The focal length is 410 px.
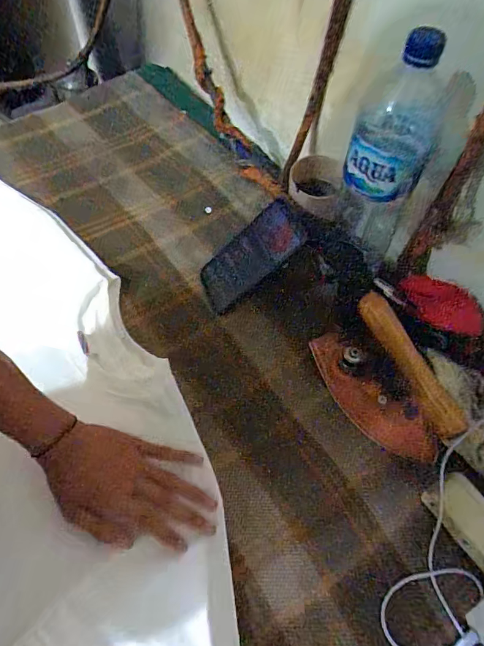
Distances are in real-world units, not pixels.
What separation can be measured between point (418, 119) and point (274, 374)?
1.086 ft

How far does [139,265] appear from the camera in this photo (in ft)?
2.01

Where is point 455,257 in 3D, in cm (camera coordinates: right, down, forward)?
(26.1, -8.0, 50.0)

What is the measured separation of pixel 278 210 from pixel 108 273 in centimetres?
25.7

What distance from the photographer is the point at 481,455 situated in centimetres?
44.9

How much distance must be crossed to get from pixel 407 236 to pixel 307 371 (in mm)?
206

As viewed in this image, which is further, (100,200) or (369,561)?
(100,200)

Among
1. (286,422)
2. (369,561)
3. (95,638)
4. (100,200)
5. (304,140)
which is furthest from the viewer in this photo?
(100,200)

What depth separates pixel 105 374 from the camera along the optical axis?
0.52 metres

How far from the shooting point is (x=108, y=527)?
1.369ft

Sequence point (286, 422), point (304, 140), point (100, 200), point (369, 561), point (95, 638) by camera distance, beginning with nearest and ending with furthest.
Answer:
1. point (95, 638)
2. point (369, 561)
3. point (286, 422)
4. point (304, 140)
5. point (100, 200)

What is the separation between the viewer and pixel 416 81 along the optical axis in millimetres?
396

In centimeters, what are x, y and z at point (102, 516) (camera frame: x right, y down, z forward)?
(-14.2, 19.7, 41.7)

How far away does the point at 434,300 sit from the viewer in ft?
1.70

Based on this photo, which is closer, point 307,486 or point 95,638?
point 95,638

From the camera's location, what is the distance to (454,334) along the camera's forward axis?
514mm

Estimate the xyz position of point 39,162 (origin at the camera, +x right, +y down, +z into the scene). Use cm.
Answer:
(-35.2, -27.9, 71.3)

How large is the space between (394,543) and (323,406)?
165mm

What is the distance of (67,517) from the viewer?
1.356 feet

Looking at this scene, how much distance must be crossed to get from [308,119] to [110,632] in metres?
0.64

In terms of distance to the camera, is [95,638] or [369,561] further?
[369,561]

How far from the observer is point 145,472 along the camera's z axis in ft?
1.43

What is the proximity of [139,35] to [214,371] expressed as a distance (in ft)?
2.27
